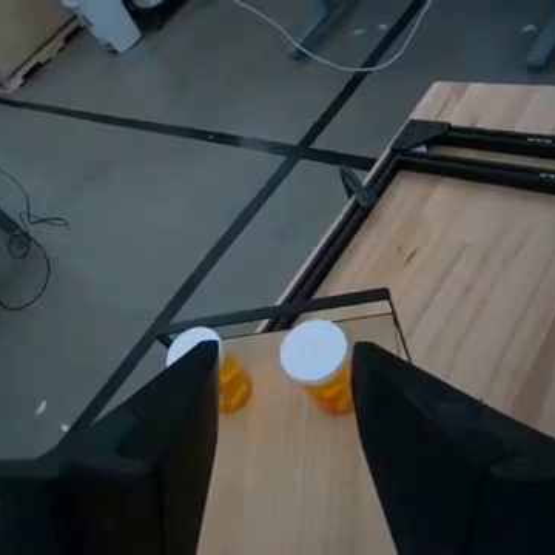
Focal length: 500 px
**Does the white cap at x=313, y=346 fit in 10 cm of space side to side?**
yes

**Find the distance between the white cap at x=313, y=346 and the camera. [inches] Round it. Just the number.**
13

